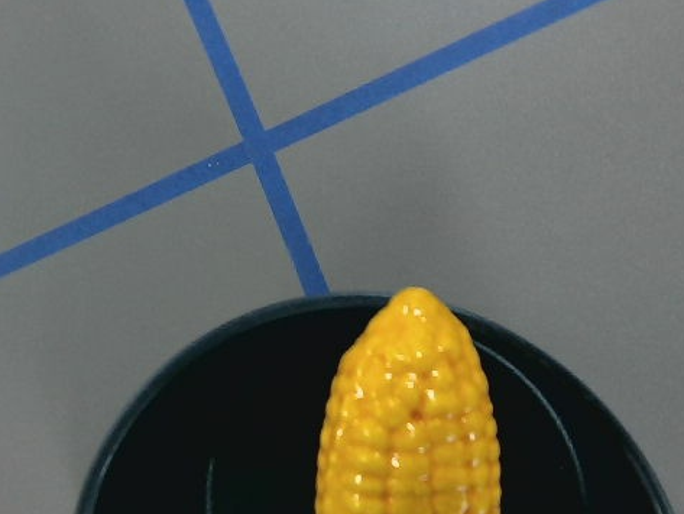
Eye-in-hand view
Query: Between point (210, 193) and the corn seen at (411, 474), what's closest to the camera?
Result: corn seen at (411, 474)
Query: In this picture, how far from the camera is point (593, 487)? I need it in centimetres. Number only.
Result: 24.1
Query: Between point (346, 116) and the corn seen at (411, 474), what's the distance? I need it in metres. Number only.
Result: 0.172
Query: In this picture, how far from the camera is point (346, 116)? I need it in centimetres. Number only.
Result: 27.5
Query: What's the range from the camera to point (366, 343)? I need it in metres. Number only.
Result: 0.149
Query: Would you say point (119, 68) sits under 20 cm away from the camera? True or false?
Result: False
